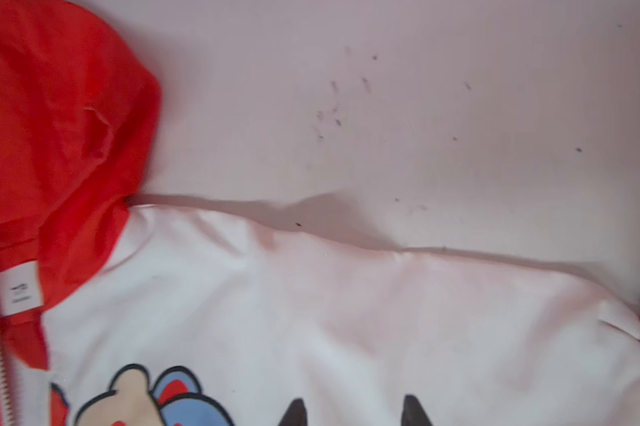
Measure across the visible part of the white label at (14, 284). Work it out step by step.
Actual size ≈ 3.1 cm
Edges: (10, 268), (22, 311)
Size in pixels = √((22 - 10)² + (311 - 268)²) = 45 px
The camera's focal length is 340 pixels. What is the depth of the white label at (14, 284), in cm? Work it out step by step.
Depth = focal length × actual size / size in pixels = 340 × 3.1 / 45 = 23.4 cm
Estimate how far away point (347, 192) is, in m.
0.242
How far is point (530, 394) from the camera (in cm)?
21.2
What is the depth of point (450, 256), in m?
0.230
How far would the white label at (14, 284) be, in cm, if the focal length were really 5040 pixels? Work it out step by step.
Depth = focal length × actual size / size in pixels = 5040 × 3.1 / 45 = 347.2 cm
